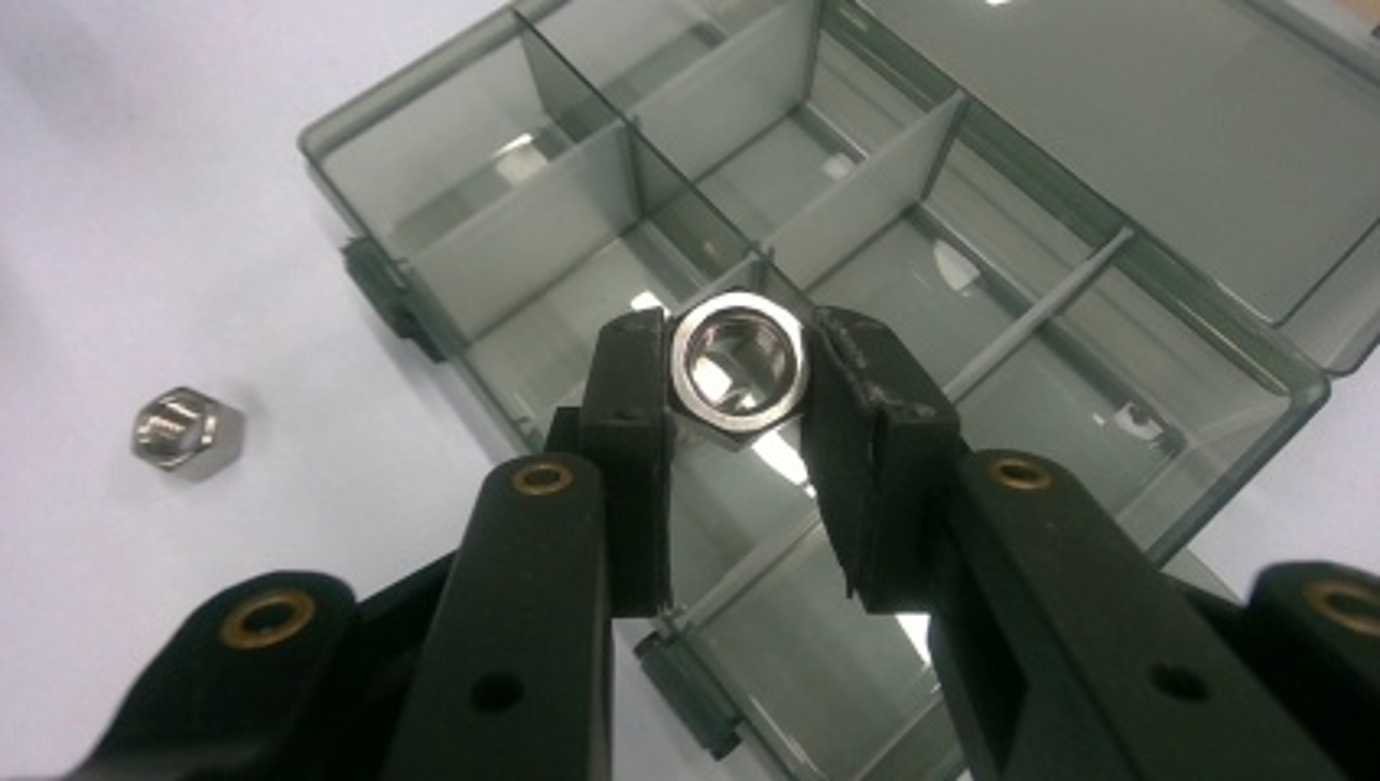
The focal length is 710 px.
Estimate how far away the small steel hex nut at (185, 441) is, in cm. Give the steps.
Real size ≈ 1.9 cm
Endpoints: (173, 470), (204, 398)
Size in pixels = √((204 - 173)² + (470 - 398)²) = 78 px
Distance from the camera = focal length · real size / size in pixels = 710 · 1.9 / 78 = 17.3 cm
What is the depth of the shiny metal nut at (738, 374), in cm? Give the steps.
Real size ≈ 2.1 cm
Endpoints: (738, 294), (738, 447)
Size in pixels = 447 - 294 = 153 px
Distance from the camera = focal length · real size / size in pixels = 710 · 2.1 / 153 = 9.7 cm
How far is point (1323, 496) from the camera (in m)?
0.166
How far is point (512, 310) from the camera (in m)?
0.193
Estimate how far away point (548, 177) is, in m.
0.163
